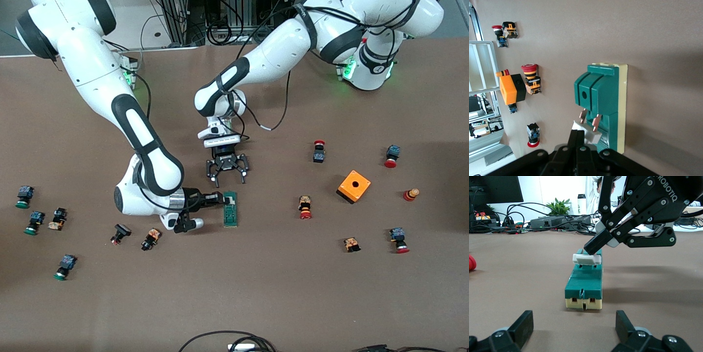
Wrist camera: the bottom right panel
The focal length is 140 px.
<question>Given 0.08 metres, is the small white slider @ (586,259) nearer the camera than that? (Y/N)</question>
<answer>N</answer>
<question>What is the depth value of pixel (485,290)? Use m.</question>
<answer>0.223 metres</answer>
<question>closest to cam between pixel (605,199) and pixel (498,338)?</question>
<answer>pixel (498,338)</answer>
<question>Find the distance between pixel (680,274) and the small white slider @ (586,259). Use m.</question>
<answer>0.179 metres</answer>
